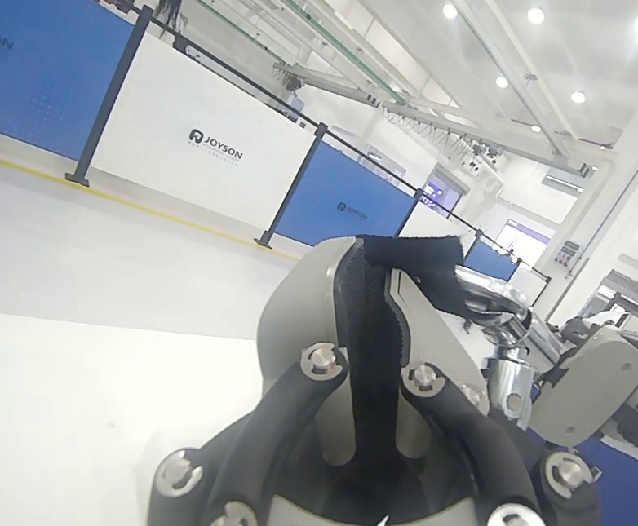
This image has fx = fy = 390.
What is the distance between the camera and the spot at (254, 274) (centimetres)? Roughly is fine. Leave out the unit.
295
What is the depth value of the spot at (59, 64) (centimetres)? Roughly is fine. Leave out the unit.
246
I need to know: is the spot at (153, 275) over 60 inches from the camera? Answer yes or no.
yes
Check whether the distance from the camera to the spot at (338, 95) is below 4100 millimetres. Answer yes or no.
no
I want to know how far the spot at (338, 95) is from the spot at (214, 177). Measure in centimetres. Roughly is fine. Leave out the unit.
415
